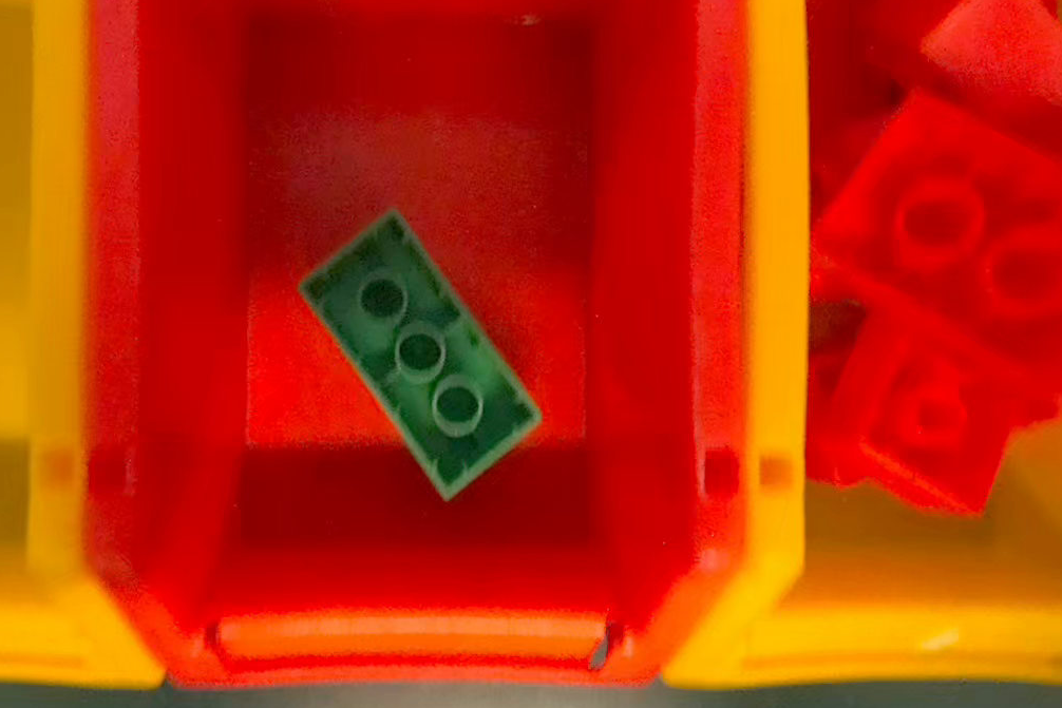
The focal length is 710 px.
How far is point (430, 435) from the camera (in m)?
0.181
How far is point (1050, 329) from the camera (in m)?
0.123
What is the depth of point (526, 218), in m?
0.203
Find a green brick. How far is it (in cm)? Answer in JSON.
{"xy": [434, 371], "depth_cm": 17.9}
